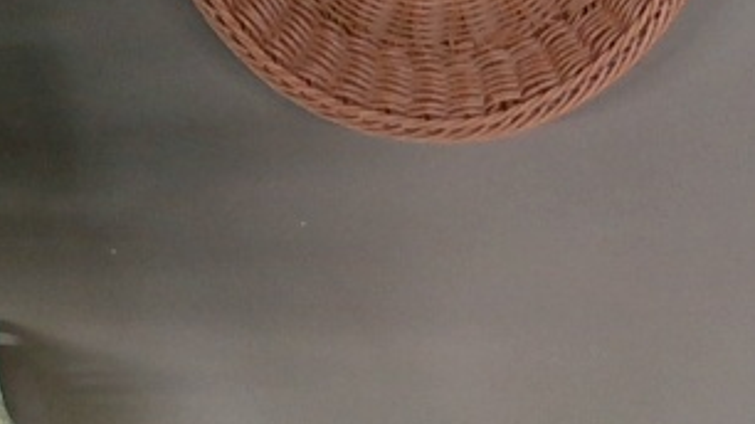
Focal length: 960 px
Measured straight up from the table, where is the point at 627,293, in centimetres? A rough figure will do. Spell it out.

Zero centimetres

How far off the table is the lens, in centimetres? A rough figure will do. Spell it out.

Fifty-six centimetres

